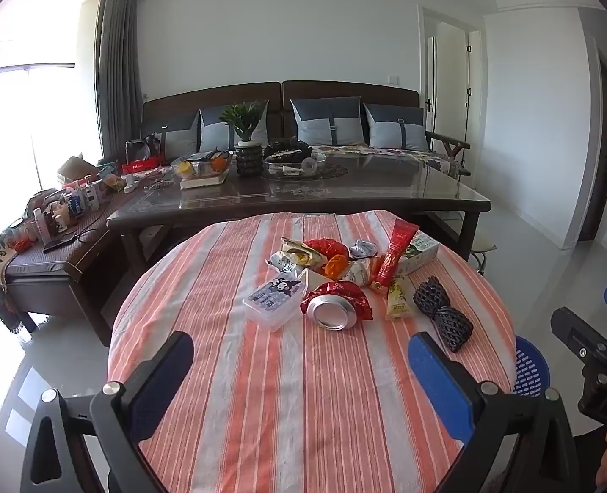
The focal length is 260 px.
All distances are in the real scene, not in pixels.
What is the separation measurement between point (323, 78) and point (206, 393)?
2416 millimetres

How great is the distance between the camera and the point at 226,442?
19.9 cm

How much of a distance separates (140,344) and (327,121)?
203.4cm

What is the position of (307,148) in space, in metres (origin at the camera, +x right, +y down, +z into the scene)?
(0.014, -0.353, 0.891)

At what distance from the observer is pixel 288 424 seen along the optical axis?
0.730 ft

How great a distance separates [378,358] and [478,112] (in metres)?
3.19

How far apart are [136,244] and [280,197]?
20.02 inches

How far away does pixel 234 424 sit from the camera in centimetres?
21.8

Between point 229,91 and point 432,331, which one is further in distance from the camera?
point 229,91

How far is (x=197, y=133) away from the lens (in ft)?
6.25

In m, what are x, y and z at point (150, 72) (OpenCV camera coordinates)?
(-1.432, -1.667, 1.725)

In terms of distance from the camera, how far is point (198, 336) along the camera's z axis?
1.071 feet

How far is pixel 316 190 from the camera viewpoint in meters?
0.78

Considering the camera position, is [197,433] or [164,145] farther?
[164,145]

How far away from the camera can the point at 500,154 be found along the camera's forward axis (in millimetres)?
2082

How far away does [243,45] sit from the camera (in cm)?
174.4

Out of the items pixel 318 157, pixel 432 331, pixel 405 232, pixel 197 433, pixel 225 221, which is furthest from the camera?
pixel 318 157

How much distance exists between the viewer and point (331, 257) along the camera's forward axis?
1.403ft

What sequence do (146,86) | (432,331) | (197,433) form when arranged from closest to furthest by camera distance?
(197,433) < (432,331) < (146,86)

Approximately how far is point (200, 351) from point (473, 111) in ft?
11.08

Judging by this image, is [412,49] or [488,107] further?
[488,107]

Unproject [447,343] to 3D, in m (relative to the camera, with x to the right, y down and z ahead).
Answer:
(0.198, 0.131, 0.298)

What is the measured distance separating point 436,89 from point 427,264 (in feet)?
11.45
